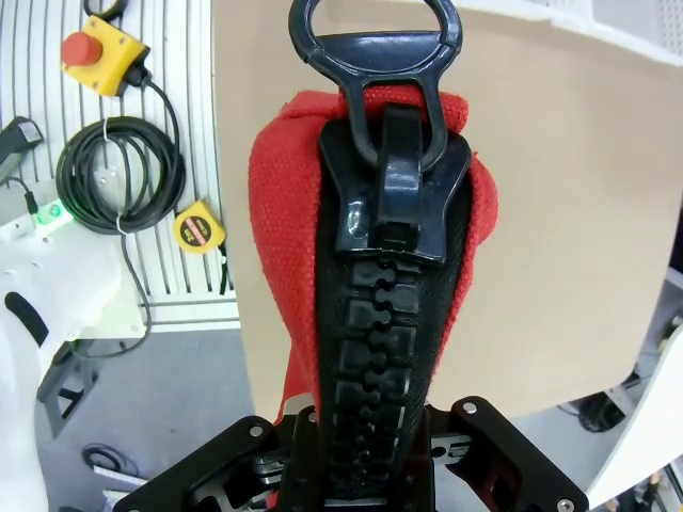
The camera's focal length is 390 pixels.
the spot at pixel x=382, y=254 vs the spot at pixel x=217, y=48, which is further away The spot at pixel x=217, y=48
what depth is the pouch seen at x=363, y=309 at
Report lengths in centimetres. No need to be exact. About 7 centimetres
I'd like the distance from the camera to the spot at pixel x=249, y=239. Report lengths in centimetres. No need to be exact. About 35 centimetres
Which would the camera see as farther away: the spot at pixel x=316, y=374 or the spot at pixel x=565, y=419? The spot at pixel x=565, y=419
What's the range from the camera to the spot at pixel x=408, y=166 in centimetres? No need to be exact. About 7 centimetres
